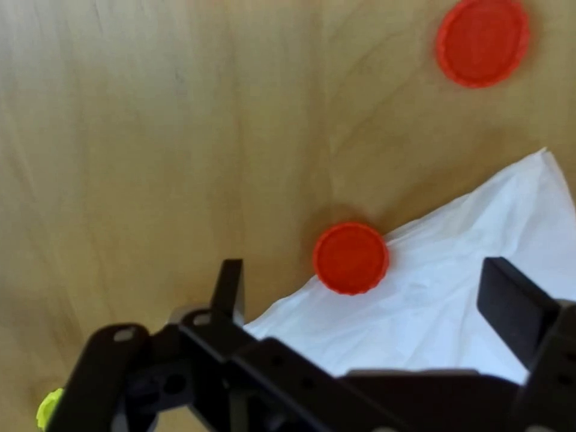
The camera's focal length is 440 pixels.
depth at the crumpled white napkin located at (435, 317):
207 millimetres
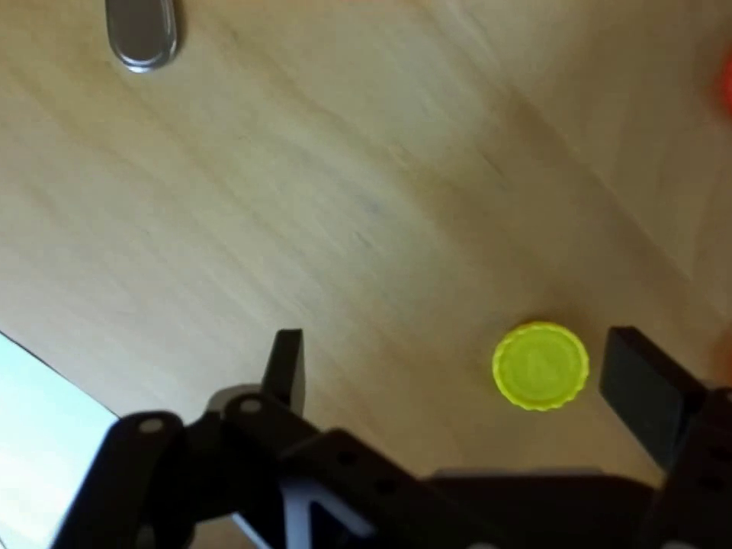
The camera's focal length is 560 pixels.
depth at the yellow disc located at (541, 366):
195 millimetres
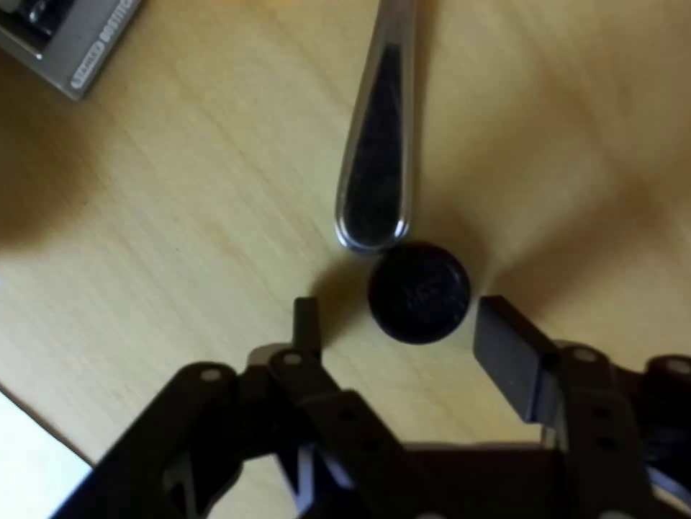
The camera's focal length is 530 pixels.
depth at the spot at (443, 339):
165 millimetres
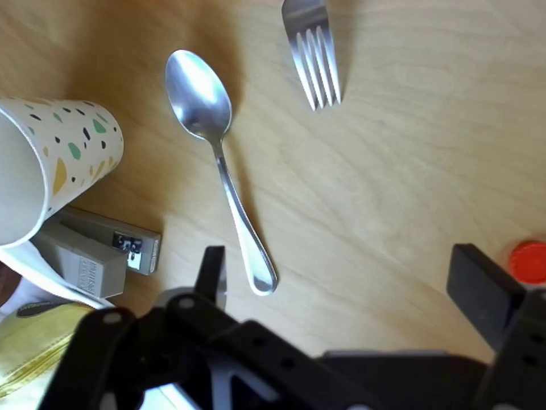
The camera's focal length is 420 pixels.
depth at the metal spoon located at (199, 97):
291 millimetres
